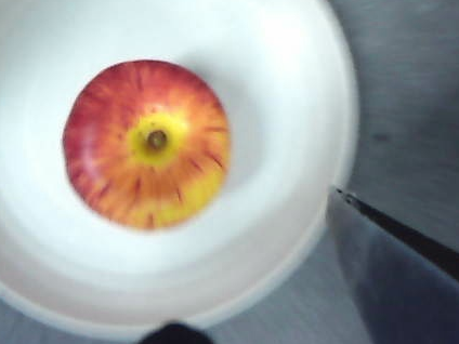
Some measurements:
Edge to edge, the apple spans 6cm.
